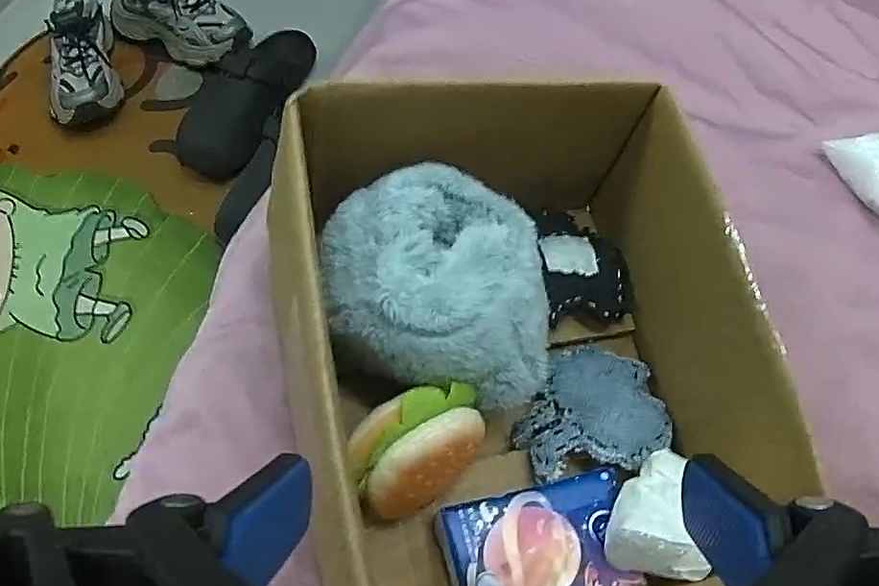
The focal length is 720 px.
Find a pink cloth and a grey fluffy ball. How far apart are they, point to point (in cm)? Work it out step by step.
Pink cloth: pixel (792, 33), depth ≈ 48.4 cm
Grey fluffy ball: pixel (429, 258), depth ≈ 25.4 cm
Offset across the image ≈ 30.8 cm
Depth offset = 48.4 − 25.4 = 23.0 cm
Distance = √(offset across the image² + depth offset²) = √(30.8² + 23.0²) = 38.4 cm
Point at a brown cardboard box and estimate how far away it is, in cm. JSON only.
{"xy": [610, 150], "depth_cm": 32.1}
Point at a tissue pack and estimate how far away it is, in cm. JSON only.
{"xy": [525, 558], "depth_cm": 25.6}
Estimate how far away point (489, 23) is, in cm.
42.6
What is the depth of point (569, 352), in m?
0.32
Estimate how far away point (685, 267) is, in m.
0.29
